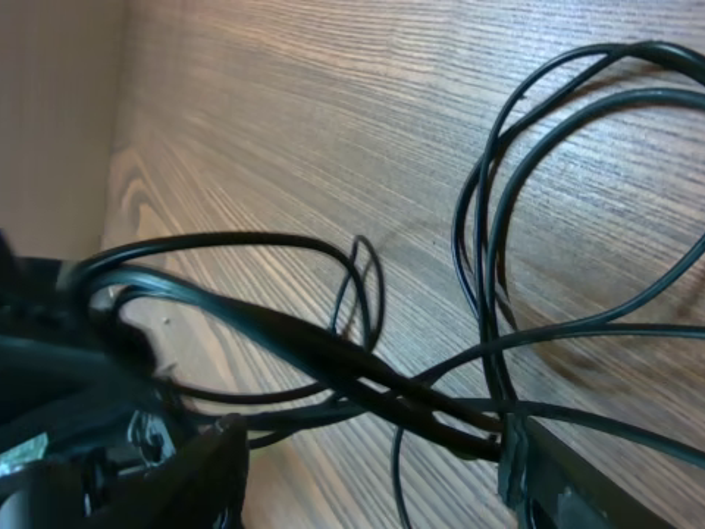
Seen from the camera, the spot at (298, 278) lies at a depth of thirteen inches.
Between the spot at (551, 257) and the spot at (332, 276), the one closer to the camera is the spot at (551, 257).
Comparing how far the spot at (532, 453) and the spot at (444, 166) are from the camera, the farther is the spot at (444, 166).
